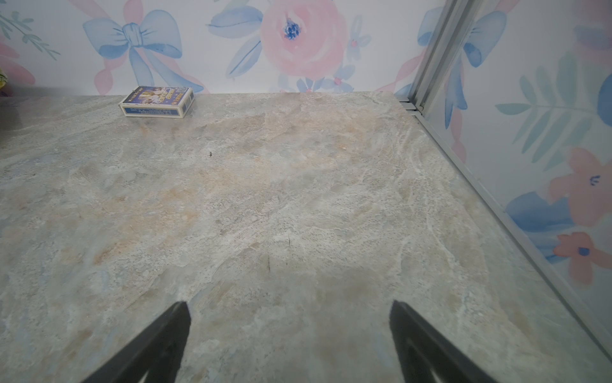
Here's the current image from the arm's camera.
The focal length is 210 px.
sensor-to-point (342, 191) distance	24.3 centimeters
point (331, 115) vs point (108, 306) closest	Point (108, 306)
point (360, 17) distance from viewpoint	34.4 centimeters
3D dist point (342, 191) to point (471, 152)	25.2 centimeters
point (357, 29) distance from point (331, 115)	14.6 centimeters
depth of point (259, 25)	34.4 centimeters
